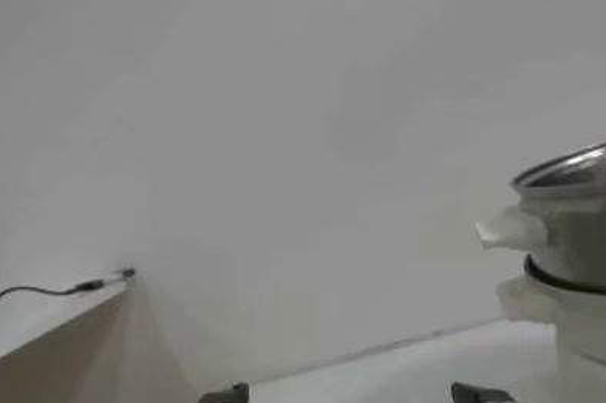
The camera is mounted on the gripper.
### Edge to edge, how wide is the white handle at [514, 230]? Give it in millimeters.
Best guess: 50mm.

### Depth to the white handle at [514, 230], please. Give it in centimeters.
Looks like 37.7cm.

